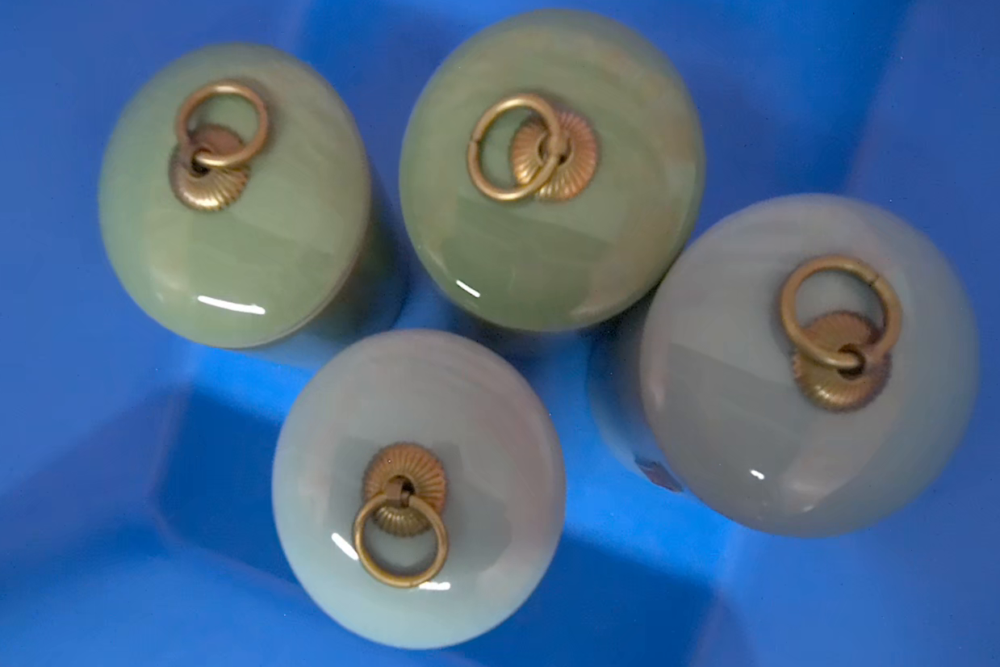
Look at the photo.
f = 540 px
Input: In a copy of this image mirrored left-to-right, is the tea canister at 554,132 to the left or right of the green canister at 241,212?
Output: left
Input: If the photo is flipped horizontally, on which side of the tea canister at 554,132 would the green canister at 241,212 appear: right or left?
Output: right
